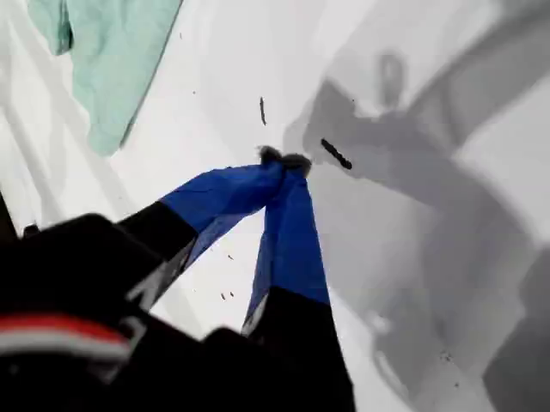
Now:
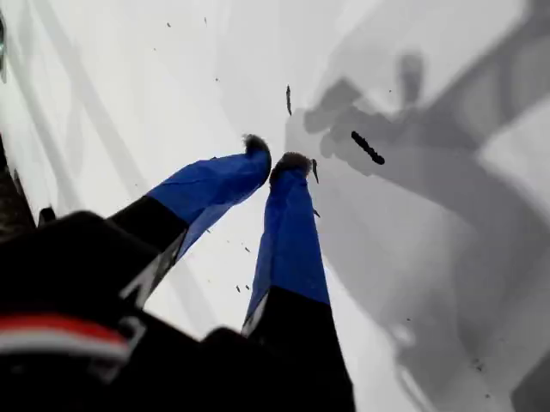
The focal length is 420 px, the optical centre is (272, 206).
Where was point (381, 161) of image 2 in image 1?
[349, 166]
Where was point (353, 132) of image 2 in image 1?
[322, 140]
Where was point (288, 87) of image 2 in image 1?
[261, 98]
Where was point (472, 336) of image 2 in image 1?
[442, 327]
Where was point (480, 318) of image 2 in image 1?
[448, 309]
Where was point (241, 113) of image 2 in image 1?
[218, 124]
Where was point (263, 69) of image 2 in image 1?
[237, 82]
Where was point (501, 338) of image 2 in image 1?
[468, 327]
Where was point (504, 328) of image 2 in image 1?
[470, 317]
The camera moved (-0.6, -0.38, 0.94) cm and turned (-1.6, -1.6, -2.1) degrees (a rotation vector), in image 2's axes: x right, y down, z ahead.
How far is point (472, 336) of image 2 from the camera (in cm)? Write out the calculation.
In image 1: (442, 327)
Lens distortion: small
Without the rotation = (442, 327) rotated by (1.6, 1.6, 2.1) degrees = (450, 322)
Parallax in x = 450 - 472 = -22 px
Pixels from centre = 450 - 272 = 178 px
Depth = (focal length × move right - pixels from centre × move ahead) / parallax = (420 × (-0.6) - 178 × 0.94) / (-22) = (-252 - 167.32) / (-22) = -419.32 / (-22) = 19.1 cm
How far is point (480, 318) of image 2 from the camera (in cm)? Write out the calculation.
In image 1: (448, 309)
Lens distortion: small
Without the rotation = (448, 309) rotated by (1.6, 1.6, 2.1) degrees = (457, 304)
Parallax in x = 457 - 480 = -23 px
Pixels from centre = 457 - 272 = 185 px
Depth = (focal length × move right - pixels from centre × move ahead) / parallax = (420 × (-0.6) - 185 × 0.94) / (-23) = (-252 - 173.9) / (-23) = -425.9 / (-23) = 18.5 cm
